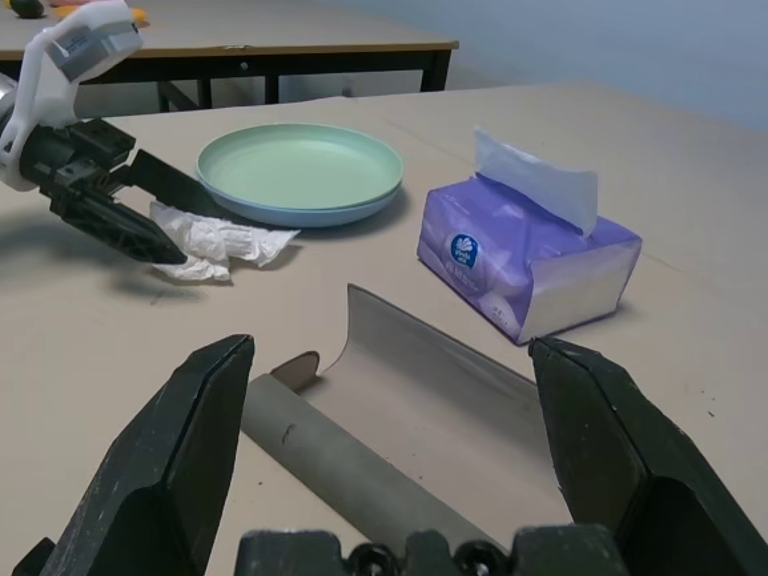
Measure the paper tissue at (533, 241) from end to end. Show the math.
True size ≈ 14.0 cm
Opposite edges: (458, 183), (616, 305)
Size in pixels = √((616 − 458)² + (305 − 183)²) = 200 px
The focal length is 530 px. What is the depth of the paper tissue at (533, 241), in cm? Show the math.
Depth = focal length × true size / size in pixels = 530 × 14.0 / 200 = 37.1 cm
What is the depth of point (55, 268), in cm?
35.5
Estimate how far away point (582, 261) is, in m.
0.32
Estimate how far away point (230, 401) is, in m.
0.10
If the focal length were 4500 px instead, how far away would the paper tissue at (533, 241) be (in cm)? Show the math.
Depth = focal length × true size / size in pixels = 4500 × 14.0 / 200 = 315.0 cm
